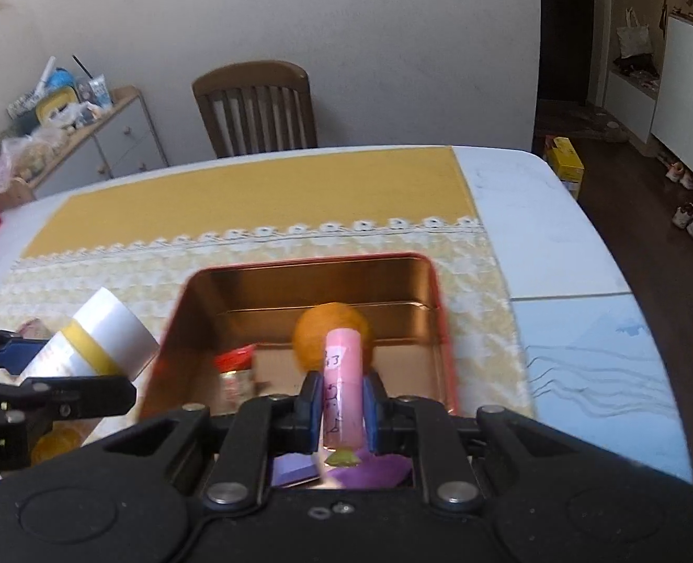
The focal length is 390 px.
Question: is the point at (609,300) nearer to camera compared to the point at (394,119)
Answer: Yes

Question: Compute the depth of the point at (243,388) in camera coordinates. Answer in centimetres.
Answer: Approx. 25.2 centimetres

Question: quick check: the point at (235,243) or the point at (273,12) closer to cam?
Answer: The point at (235,243)

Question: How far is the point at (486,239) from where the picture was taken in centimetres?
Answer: Approx. 35.8 centimetres

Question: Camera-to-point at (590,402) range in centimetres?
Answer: Approx. 23.2 centimetres

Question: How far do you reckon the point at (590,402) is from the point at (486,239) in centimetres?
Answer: Approx. 18.4 centimetres

